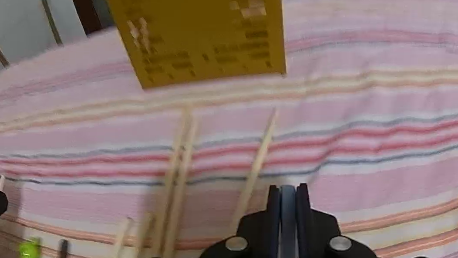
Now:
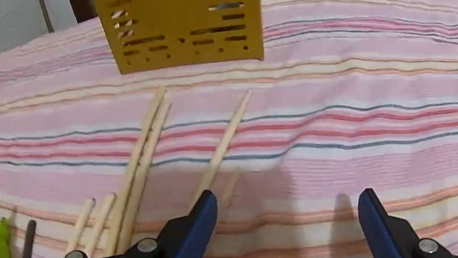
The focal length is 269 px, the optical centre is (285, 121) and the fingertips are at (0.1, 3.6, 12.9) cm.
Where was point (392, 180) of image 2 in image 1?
[414, 190]
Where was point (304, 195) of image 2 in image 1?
[335, 208]
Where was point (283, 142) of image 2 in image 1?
[313, 158]
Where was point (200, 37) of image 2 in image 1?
[223, 54]
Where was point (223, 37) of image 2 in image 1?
[247, 54]
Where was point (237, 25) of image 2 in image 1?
[260, 42]
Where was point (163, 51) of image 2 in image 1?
[186, 68]
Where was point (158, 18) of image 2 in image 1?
[181, 36]
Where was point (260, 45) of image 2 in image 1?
[282, 61]
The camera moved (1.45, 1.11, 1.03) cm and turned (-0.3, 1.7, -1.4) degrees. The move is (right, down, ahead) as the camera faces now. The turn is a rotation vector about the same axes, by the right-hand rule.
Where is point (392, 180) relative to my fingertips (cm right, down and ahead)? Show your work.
Match in image 1: (414, 190)
Lens distortion: too large to triangulate
Depth by eye ≈ 14.8 cm
Right of the camera ≈ 6.3 cm
Down from the camera ≈ 3.5 cm
From the fingertips = (right, down, depth) - fingertips = (6.3, 3.5, 14.8) - (0.1, 3.6, 12.9) = (6.2, -0.1, 1.9) cm
Between the fingers? no
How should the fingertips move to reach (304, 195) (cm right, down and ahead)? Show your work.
Match in image 1: (335, 208)
Lens distortion: too large to triangulate
Depth by eye ≈ 14.4 cm
Right of the camera = (x - centre x) × depth / focal length = (304 - 285) × 14.4 / 269 = 1.0 cm
Down from the camera = (y - centre y) × depth / focal length = (195 - 121) × 14.4 / 269 = 4.0 cm
From the fingertips = (right, down, depth) - fingertips = (1.0, 4.0, 14.4) - (0.1, 3.6, 12.9) = (0.9, 0.4, 1.5) cm
Between the fingers? maybe
